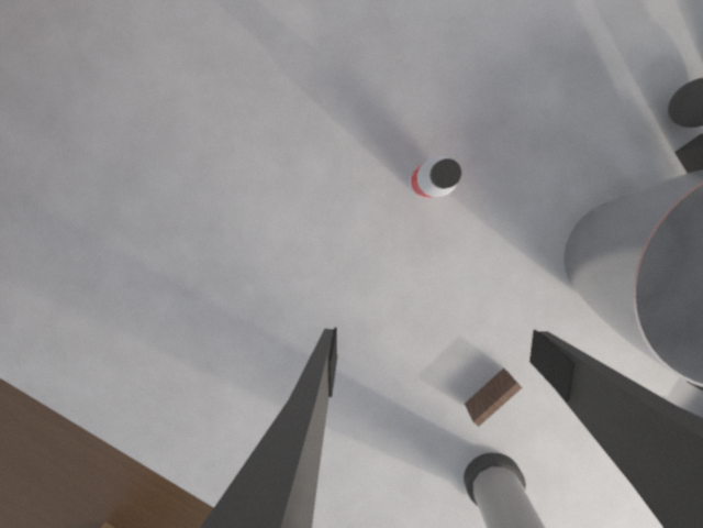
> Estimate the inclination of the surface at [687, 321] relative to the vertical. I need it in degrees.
13°
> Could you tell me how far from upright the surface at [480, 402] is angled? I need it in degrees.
0°
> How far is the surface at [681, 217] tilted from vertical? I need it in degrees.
16°
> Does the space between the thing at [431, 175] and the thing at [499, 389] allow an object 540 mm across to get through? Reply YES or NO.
NO
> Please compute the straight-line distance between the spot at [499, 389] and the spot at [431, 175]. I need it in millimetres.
326 mm
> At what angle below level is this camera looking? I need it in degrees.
80°
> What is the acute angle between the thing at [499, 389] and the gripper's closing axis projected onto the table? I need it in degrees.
47°
